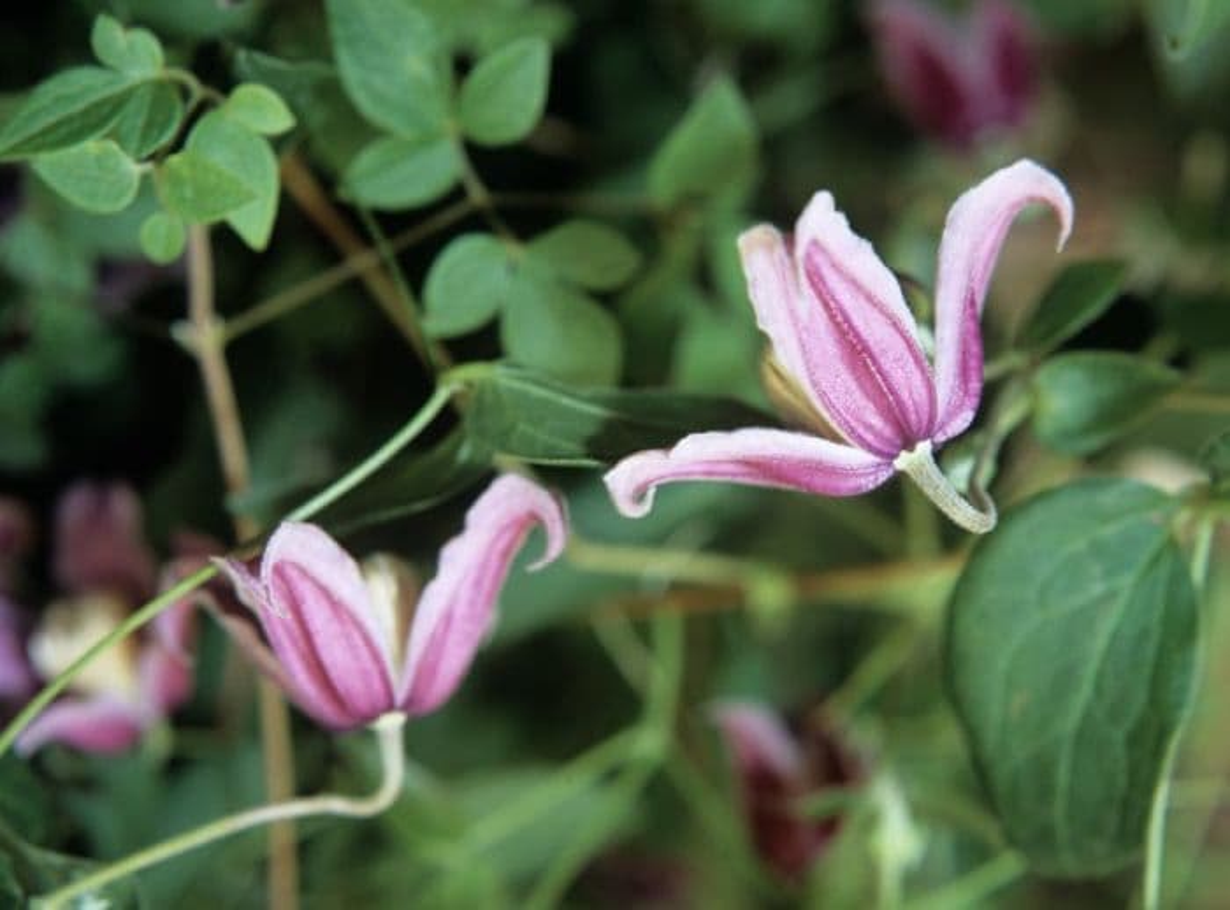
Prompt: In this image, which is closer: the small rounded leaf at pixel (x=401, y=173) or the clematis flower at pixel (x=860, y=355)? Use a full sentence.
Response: Out of the small rounded leaf at pixel (x=401, y=173) and the clematis flower at pixel (x=860, y=355), closest to the camera is the clematis flower.

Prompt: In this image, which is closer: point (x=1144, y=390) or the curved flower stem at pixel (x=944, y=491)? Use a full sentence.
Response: Out of point (x=1144, y=390) and the curved flower stem at pixel (x=944, y=491), closest to the camera is the curved flower stem at pixel (x=944, y=491).

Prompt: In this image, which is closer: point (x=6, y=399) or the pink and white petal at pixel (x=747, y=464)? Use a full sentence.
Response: Out of point (x=6, y=399) and the pink and white petal at pixel (x=747, y=464), closest to the camera is the pink and white petal at pixel (x=747, y=464).

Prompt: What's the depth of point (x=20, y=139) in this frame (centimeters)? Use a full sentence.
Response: Point (x=20, y=139) sits 36.2 centimeters from the camera.

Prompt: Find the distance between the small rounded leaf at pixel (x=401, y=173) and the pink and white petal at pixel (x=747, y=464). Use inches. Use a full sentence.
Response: In the real scene, the small rounded leaf at pixel (x=401, y=173) and the pink and white petal at pixel (x=747, y=464) are separated by 3.4 inches, point to point.

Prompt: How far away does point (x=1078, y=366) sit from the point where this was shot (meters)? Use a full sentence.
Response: Relative to the camera, point (x=1078, y=366) sits at a depth of 0.410 meters.

